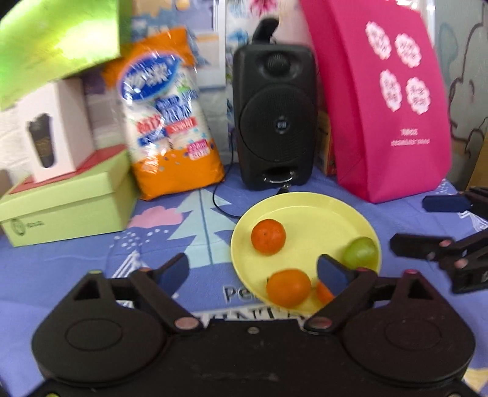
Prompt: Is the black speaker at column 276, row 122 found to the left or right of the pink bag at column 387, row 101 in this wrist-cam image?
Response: left

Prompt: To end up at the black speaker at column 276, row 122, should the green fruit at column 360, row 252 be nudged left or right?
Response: left

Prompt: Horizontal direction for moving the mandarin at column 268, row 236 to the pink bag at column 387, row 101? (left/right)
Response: right

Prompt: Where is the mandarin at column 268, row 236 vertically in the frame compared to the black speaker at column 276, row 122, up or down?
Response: down

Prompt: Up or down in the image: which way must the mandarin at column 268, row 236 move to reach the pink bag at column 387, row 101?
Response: up

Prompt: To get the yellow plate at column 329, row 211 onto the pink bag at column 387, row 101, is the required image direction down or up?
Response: up

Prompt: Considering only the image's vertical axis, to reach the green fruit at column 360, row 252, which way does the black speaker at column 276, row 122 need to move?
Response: down

